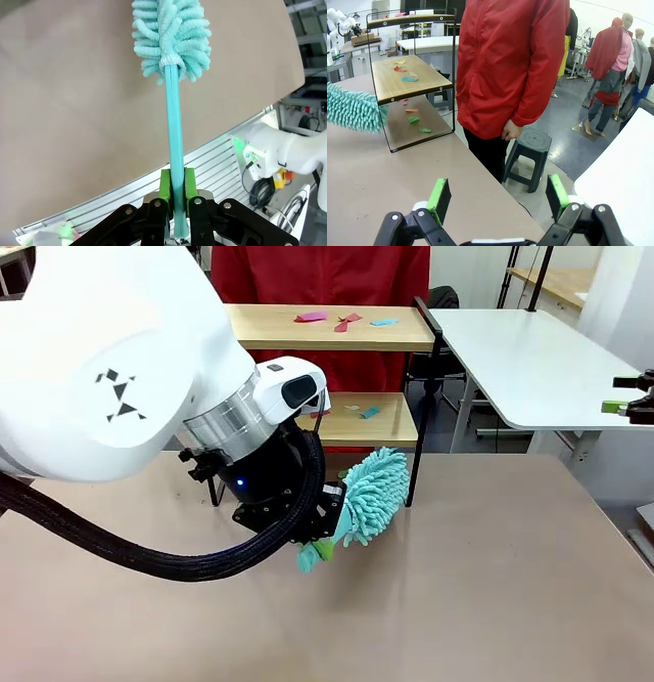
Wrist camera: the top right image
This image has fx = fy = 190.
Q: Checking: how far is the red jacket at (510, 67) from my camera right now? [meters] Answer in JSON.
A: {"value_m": 0.546}
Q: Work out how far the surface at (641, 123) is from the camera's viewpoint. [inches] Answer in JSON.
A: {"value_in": 32.7}
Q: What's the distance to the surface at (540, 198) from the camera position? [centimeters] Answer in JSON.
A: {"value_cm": 133.2}
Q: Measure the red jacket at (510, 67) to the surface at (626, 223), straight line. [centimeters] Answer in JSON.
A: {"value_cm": 56.4}
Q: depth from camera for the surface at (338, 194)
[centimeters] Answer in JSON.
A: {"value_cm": 31.7}
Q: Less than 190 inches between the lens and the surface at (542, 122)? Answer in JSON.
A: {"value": true}
